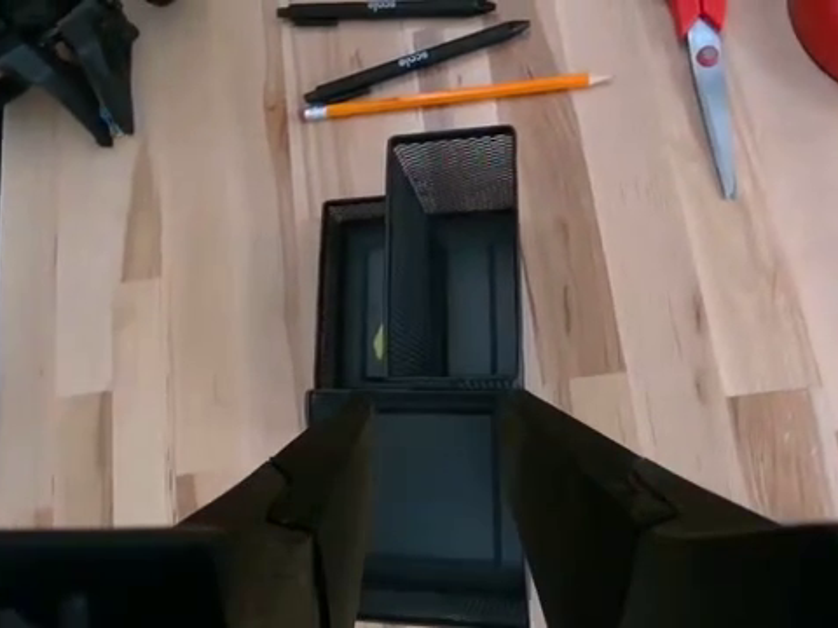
1. For the shortest reach from an image edge to the red-handled scissors seen at (699, 28), should the arm enter from the right or left edge?
right
2. Does the red-handled scissors seen at (699, 28) fall inside the left half of the frame?
no
